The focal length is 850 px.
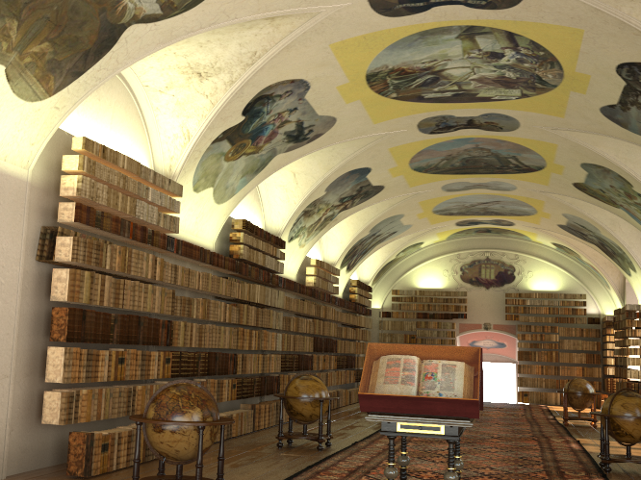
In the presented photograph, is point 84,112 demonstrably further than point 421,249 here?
No

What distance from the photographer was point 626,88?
1604 centimetres

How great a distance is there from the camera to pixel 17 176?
448 inches

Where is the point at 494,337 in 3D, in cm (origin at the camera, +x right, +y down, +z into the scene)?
(795, 446, 3997)

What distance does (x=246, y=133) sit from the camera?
674 inches

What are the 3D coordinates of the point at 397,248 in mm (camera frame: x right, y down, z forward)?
(3351, 374, 37944)

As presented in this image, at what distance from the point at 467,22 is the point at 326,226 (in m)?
13.0

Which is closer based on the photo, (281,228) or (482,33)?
(482,33)

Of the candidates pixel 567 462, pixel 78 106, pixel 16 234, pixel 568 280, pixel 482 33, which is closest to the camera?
pixel 16 234

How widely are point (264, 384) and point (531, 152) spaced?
9381 mm

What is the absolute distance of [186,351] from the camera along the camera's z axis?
16.0m

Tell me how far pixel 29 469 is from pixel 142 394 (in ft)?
8.49

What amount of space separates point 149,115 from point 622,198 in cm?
1412

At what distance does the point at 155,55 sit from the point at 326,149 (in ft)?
26.5

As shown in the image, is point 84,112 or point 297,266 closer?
point 84,112

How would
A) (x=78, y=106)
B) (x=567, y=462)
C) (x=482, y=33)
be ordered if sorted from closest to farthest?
(x=78, y=106)
(x=482, y=33)
(x=567, y=462)

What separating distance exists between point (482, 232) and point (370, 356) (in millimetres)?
30319

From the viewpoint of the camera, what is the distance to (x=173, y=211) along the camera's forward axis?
1547 centimetres

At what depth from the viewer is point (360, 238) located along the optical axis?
31.5 meters

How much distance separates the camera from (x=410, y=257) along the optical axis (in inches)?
1600

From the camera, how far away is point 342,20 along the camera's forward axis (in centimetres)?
1414

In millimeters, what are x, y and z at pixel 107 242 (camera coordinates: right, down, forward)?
(-3446, 48, 13609)

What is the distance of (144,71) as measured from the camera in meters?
14.7
